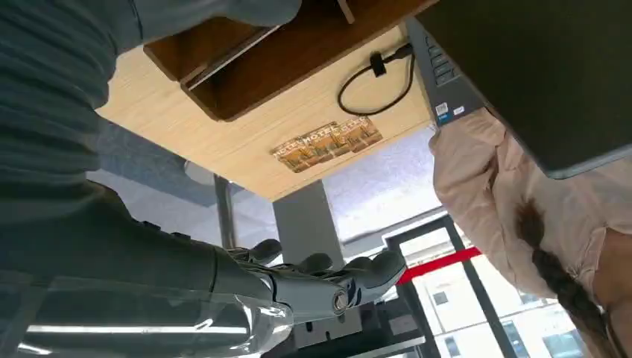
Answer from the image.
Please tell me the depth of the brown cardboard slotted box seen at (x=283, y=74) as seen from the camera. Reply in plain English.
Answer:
In this image, the depth of the brown cardboard slotted box seen at (x=283, y=74) is roughly 18.8 cm.
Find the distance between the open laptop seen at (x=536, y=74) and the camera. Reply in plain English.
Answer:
The z-distance from the camera to the open laptop seen at (x=536, y=74) is 14.8 cm.
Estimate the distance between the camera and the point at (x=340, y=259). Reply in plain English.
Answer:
The distance from the camera to the point at (x=340, y=259) is 102.8 cm.
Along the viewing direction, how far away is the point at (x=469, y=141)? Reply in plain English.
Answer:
The scene depth at the point at (x=469, y=141) is 76.9 cm.
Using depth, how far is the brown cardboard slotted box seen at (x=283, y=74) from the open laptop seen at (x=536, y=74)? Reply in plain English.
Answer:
The estimated distance from the open laptop seen at (x=536, y=74) to the brown cardboard slotted box seen at (x=283, y=74) is 12.9 cm.
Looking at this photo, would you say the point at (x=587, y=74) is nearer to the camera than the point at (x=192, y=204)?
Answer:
Yes
